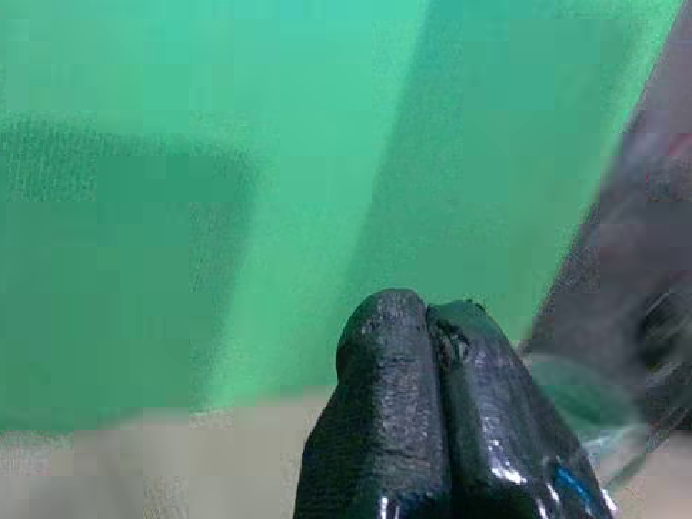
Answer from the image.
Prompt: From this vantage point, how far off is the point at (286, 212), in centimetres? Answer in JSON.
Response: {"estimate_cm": 35.7}

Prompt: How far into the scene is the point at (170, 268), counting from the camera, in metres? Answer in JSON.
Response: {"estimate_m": 0.334}

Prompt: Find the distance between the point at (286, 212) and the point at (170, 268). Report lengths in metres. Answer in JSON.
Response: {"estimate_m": 0.075}

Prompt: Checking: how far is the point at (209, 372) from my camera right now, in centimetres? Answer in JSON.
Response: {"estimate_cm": 38.5}

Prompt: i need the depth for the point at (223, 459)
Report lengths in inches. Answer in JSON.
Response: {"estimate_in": 14.5}

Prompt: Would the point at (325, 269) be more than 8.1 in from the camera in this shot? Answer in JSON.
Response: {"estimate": true}

